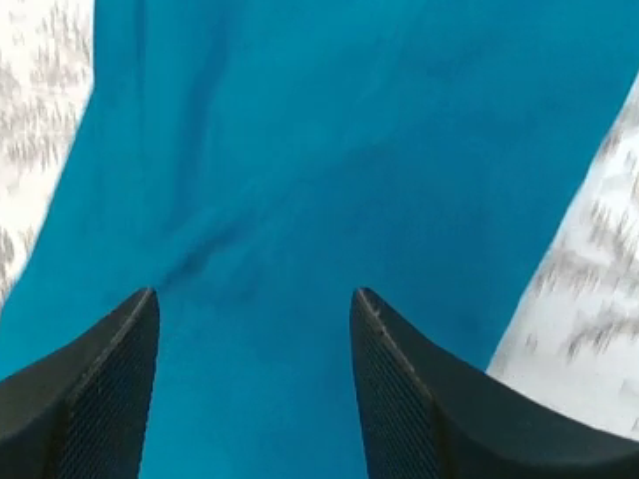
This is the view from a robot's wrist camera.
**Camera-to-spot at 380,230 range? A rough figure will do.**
Roughly 0.26 meters

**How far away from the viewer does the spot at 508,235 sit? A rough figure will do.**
Roughly 0.25 meters

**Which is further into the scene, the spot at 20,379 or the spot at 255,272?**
The spot at 255,272

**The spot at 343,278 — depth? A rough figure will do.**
Roughly 0.26 meters

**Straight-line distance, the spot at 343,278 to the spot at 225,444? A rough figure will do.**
Roughly 0.08 meters

